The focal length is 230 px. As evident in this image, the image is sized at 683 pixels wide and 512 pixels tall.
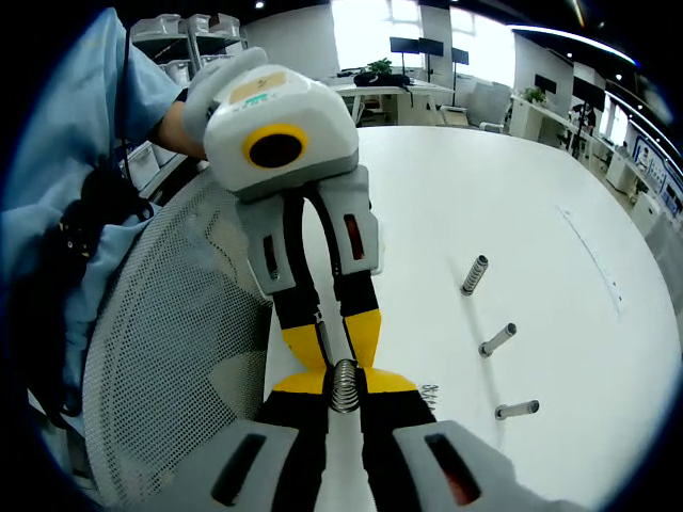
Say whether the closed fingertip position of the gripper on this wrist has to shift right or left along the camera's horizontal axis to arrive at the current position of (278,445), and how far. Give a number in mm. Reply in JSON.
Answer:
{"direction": "left", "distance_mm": 23}

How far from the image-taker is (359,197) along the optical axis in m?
0.128

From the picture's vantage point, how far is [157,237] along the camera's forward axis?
18.6cm

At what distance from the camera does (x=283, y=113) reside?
0.068 meters

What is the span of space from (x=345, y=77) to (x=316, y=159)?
3104 millimetres

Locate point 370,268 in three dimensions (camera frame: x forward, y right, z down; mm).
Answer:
(126, 14, 3)

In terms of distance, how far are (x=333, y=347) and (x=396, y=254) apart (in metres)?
0.147

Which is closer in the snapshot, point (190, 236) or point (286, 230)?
point (286, 230)

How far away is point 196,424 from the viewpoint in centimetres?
15.0

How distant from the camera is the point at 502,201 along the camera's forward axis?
0.350 m

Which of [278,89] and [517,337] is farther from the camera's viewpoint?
[517,337]

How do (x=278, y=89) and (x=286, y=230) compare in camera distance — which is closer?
(x=278, y=89)

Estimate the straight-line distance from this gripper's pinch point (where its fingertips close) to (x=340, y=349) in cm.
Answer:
10.3

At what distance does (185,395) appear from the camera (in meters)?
0.162

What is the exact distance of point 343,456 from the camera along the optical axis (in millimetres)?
152

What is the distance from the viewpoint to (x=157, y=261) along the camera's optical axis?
185mm

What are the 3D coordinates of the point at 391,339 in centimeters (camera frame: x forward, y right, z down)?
(22.5, 4.7, 8.0)

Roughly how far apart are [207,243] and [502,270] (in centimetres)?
40.3

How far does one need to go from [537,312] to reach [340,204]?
28.2 centimetres

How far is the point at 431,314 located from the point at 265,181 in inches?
8.42

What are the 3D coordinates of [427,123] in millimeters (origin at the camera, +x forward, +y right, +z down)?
(2196, 974, -1685)

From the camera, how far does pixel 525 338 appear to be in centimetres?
19.4

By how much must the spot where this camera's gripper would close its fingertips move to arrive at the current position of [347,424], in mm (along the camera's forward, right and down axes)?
(48, -3, 90)

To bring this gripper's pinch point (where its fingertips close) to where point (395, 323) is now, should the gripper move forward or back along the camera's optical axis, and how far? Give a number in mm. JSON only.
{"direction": "forward", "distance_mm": 110}

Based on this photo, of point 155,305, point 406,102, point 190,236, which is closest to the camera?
point 155,305

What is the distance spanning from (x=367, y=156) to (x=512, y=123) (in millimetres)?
3841

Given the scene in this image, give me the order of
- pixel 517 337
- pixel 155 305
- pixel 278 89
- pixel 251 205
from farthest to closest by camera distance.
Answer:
pixel 517 337 → pixel 155 305 → pixel 251 205 → pixel 278 89
